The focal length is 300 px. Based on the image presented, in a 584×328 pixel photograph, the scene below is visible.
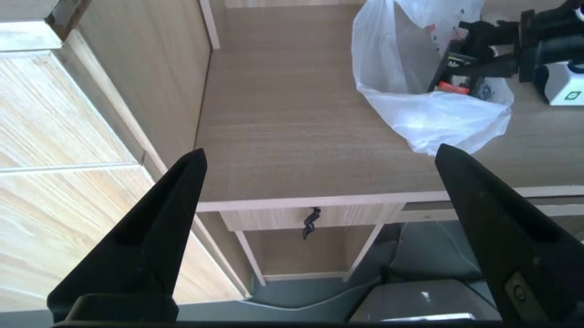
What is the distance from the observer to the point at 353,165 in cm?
43.0

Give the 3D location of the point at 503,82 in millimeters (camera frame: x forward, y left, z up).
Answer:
(438, -307, 131)

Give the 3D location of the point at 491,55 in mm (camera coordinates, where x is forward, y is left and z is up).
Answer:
(408, -270, 159)

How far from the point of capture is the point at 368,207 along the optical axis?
47.6 centimetres

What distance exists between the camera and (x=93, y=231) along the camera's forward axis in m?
0.435

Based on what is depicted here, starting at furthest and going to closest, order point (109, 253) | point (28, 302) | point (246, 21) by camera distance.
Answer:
point (28, 302) > point (246, 21) > point (109, 253)

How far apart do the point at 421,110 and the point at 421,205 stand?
179 mm

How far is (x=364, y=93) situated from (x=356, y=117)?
4.0cm

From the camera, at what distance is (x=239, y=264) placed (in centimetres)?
77.8

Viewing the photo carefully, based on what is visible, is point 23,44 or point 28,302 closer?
point 23,44

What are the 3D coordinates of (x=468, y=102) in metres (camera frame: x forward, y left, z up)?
(0.383, -0.224, 0.089)

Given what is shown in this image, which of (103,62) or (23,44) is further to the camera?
(103,62)

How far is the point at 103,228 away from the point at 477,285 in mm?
1102

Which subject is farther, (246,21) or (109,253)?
(246,21)

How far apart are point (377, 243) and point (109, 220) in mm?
903

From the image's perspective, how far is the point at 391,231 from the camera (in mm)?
1119

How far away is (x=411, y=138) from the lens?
0.415m

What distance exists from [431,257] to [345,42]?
0.821 meters

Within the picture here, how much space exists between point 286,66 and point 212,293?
63.3cm

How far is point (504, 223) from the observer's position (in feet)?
0.288

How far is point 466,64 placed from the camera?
1.372ft

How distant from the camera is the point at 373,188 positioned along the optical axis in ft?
1.344

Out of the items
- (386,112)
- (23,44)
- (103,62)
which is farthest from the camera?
(386,112)
